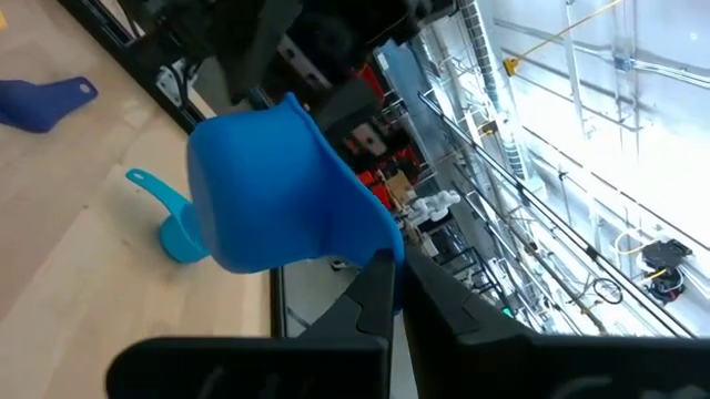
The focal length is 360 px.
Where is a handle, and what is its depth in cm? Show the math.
Position in the image: (139, 176)
Edges: (132, 169), (182, 209)
Apparent size = √((182 - 132)² + (209 - 169)²) = 64 px
True size ≈ 7.0 cm
Depth = focal length × true size / apparent size = 360 × 7.0 / 64 = 39.4 cm
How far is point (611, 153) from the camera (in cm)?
342.5
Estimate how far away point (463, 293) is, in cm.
7.4
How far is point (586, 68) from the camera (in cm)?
314.3
